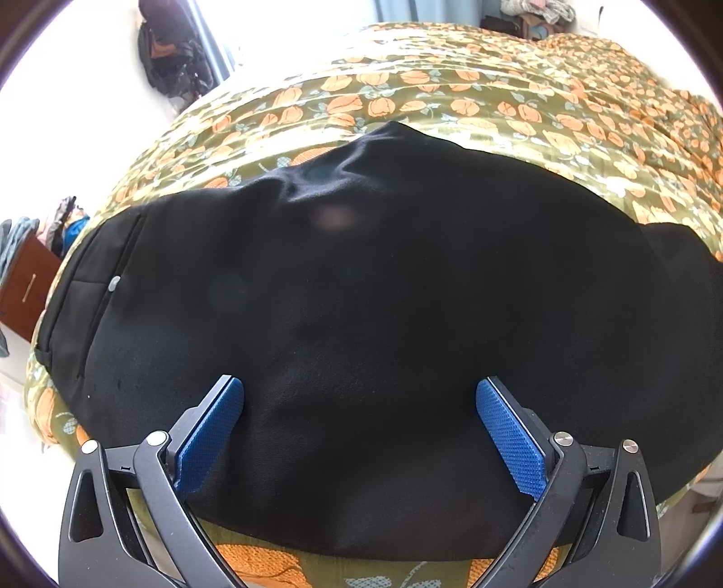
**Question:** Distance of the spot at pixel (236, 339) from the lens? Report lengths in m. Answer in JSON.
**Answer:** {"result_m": 0.119}

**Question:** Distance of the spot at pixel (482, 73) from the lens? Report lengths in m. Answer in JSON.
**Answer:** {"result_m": 0.284}

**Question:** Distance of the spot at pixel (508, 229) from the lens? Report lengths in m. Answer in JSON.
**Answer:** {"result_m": 0.132}

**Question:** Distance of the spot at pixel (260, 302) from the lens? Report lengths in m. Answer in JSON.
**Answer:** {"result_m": 0.128}

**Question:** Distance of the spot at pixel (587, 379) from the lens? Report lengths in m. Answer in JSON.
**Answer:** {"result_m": 0.088}

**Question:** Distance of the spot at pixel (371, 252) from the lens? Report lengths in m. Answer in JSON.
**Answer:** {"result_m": 0.133}

